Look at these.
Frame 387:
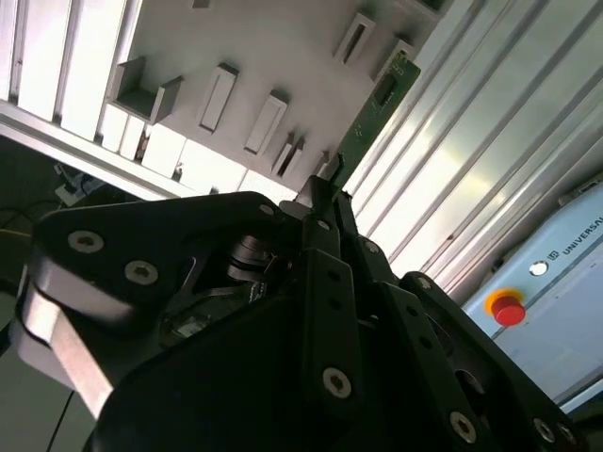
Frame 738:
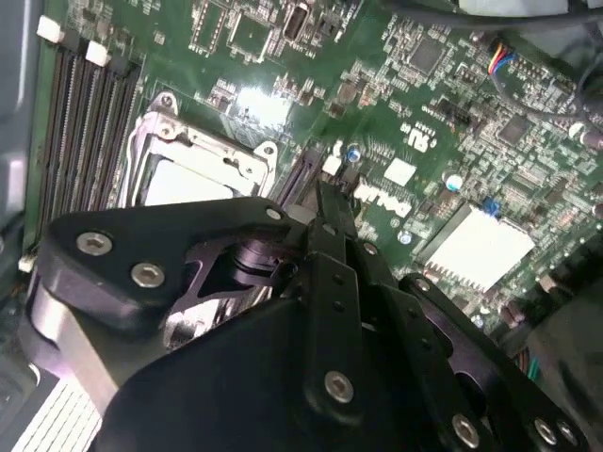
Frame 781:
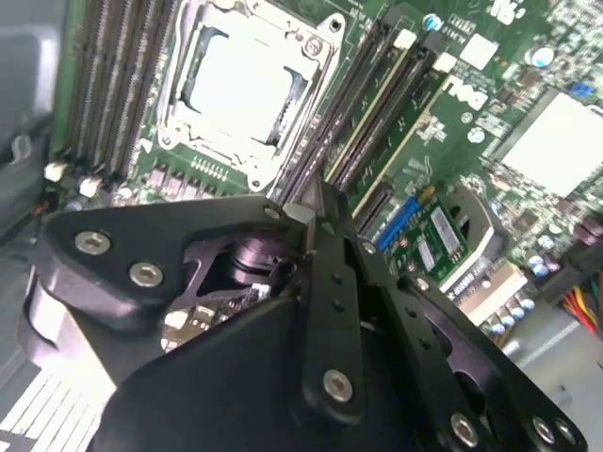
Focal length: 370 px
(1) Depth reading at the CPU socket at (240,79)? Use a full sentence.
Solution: The z-distance from the camera to the CPU socket at (240,79) is 18.4 centimetres.
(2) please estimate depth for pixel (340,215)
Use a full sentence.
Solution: The camera depth at pixel (340,215) is 13.9 centimetres.
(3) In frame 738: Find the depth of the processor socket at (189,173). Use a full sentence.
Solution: The distance between the camera and the processor socket at (189,173) comes out to 19.8 centimetres.
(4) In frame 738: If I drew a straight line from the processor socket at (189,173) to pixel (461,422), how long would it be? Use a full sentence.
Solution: Measured in 3D, the distance from the processor socket at (189,173) to pixel (461,422) is 17.0 centimetres.
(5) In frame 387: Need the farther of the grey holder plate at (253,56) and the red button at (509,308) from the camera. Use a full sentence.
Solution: Of the grey holder plate at (253,56) and the red button at (509,308), the more distant from the viewpoint is the red button.
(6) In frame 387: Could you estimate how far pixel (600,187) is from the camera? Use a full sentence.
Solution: Seen from the camera, pixel (600,187) lies at a depth of 31.3 centimetres.
